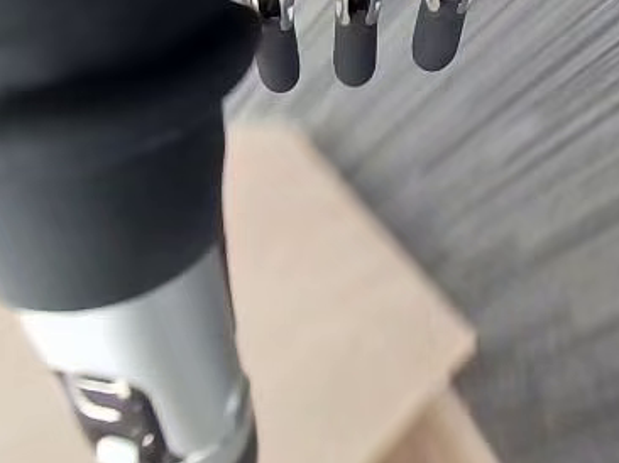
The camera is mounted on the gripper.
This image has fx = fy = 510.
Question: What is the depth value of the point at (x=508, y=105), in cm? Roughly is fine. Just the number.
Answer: 59

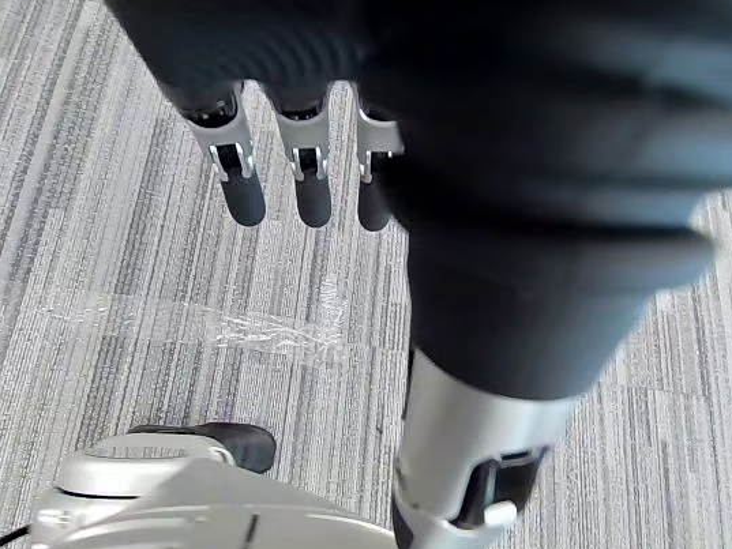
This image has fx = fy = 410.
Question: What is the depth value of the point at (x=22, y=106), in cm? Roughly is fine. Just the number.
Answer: 59

